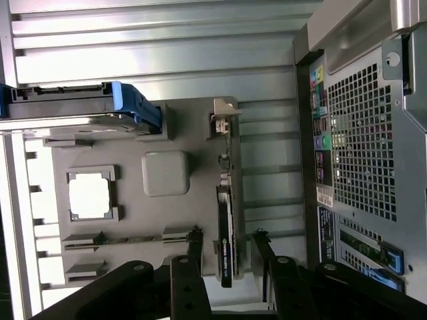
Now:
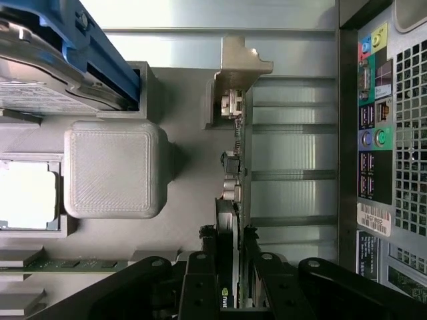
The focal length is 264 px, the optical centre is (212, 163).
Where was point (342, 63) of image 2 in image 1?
[299, 89]
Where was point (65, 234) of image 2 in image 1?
[117, 220]
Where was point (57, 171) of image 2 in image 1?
[108, 177]
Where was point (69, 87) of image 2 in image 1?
[128, 129]
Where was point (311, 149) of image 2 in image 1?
[283, 150]
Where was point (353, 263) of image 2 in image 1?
[316, 229]
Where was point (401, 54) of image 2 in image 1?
[330, 88]
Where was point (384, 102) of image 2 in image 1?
[324, 118]
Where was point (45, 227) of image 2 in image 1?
[103, 216]
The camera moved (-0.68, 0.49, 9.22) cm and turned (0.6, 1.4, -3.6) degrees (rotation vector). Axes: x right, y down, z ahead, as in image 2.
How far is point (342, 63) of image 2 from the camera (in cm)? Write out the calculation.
Match in image 1: (299, 89)
Lens distortion: small
Corrected for the turn = (299, 89) rotated by (-0.6, -1.4, 3.6) degrees = (296, 98)
Parallax in x = 296 − 342 = -46 px
Pixels from centre = 296 − 212 = 84 px
Depth = (focal length × move right − pixels from centre × move ahead) / parallax = (264 × (-0.68) − 84 × 9.22) / (-46) = (-179.52 − 774.48) / (-46) = -954 / (-46) = 20.7 cm
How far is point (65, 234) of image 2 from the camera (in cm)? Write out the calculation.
Match in image 1: (117, 220)
Lens distortion: small
Corrected for the turn = (117, 220) rotated by (-0.6, -1.4, 3.6) degrees = (106, 217)
Parallax in x = 106 − 65 = 41 px
Pixels from centre = 106 − 212 = -106 px
Depth = (focal length × move right − pixels from centre × move ahead) / parallax = (264 × (-0.68) − (-106) × 9.22) / 41 = (-179.52 − (-977.32)) / 41 = 797.8 / 41 = 19.5 cm
